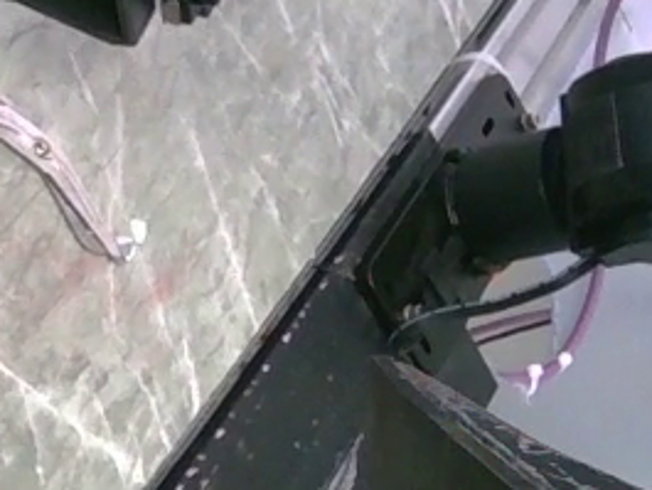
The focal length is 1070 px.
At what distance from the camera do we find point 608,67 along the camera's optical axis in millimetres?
516

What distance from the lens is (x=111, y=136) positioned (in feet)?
1.399

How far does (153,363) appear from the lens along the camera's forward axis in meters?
0.421

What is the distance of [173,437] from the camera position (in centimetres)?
42.1

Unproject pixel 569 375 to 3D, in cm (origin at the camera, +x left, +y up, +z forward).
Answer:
(-13.7, -7.6, 66.2)

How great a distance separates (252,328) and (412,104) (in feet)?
0.617

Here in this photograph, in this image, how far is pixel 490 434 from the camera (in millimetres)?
115

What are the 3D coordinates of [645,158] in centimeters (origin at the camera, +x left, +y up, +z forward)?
(-13.3, 3.7, 49.2)

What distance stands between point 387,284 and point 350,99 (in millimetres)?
98

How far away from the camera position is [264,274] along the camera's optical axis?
481mm

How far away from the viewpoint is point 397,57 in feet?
1.958

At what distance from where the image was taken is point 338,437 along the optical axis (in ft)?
1.615

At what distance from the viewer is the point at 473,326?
58.7 centimetres

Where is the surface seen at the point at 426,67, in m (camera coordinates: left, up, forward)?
(-0.053, 0.098, 0.617)

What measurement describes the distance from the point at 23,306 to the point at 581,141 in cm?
27.3

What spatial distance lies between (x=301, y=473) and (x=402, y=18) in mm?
269
